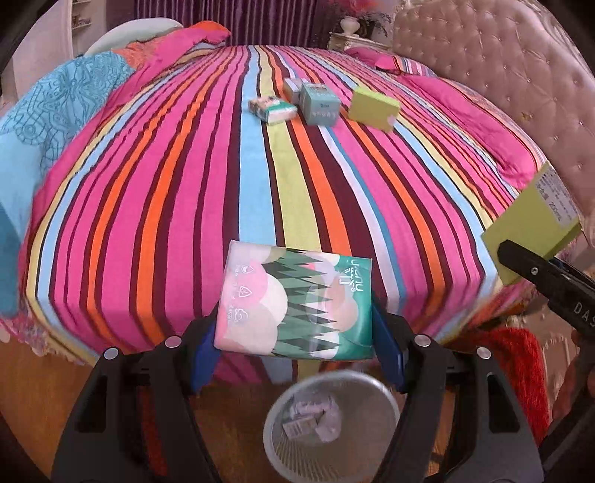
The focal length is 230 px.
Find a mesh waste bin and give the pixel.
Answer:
[331,427]

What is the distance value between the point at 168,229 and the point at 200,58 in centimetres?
94.6

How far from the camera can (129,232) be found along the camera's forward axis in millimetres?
177

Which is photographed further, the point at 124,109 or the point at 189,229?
the point at 124,109

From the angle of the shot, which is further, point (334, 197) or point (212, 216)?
point (334, 197)

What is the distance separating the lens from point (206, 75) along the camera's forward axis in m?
0.475

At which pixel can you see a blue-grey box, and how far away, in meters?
(319, 103), 0.285 meters

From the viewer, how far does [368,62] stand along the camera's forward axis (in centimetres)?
86.3

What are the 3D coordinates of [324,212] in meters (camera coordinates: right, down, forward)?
(0.026, -0.027, 0.212)

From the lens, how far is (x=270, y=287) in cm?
9.5

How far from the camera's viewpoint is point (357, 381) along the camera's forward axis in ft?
1.176

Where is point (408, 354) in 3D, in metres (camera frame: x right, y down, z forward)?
(0.040, 0.041, 0.069)

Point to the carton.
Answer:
[536,223]

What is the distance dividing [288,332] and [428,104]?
824 mm

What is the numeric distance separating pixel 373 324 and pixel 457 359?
0.041 meters

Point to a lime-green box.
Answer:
(374, 106)

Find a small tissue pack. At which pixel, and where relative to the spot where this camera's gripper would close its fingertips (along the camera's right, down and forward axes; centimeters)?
[273, 110], offset (-3.4, -22.6, 16.1)

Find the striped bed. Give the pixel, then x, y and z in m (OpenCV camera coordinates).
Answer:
(260,178), at (-0.038, -0.065, 0.230)

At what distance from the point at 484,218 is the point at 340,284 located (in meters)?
0.297

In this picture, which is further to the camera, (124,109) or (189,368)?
(124,109)

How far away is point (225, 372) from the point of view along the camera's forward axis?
0.767ft

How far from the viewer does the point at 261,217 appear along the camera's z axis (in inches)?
7.92

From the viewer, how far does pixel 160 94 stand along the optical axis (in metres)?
0.386
